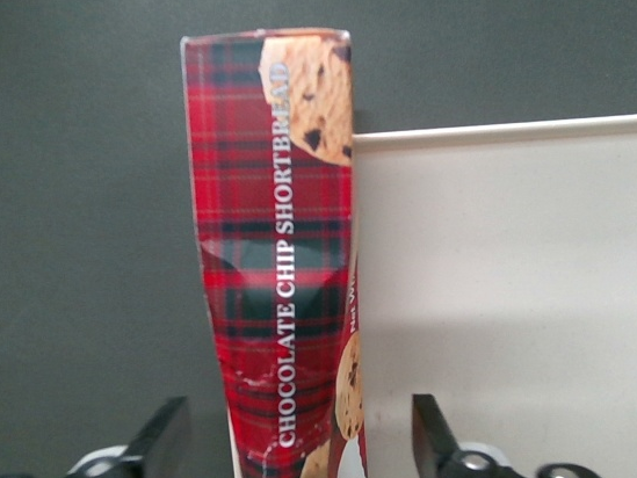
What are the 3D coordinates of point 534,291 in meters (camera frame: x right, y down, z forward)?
(0.098, 0.024, 0.200)

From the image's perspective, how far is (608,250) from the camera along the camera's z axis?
0.20 m

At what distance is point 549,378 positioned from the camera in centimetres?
20.2

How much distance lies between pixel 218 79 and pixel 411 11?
0.13 m

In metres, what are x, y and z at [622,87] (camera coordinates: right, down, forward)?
(0.132, -0.066, 0.194)

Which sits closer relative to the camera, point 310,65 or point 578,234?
point 310,65

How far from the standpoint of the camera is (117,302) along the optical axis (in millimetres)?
211

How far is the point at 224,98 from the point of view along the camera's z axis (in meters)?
0.11

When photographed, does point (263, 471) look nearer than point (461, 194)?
Yes

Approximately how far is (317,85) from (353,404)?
0.11 m

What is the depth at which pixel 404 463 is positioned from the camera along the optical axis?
20.8 cm

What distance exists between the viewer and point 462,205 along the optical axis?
0.20 metres

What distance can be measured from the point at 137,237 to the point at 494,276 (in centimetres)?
16.4

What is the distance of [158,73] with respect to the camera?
204 mm

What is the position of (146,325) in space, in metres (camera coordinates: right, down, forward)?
(-0.080, 0.041, 0.211)

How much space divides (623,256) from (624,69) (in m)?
0.08

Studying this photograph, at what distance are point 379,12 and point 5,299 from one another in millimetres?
217

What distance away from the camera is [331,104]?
0.11 metres

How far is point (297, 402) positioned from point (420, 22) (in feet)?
0.55

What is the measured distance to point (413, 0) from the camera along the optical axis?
0.645 ft

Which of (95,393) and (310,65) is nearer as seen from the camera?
(310,65)
